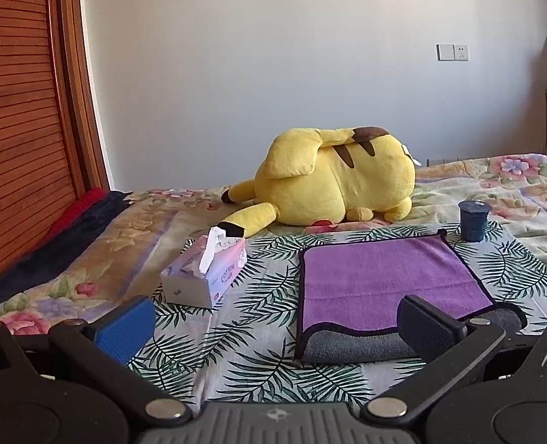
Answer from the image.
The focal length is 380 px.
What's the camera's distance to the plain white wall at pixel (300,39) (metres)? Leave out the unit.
1.61

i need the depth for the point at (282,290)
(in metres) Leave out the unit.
0.57

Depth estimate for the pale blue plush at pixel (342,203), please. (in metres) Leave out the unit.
Not found.

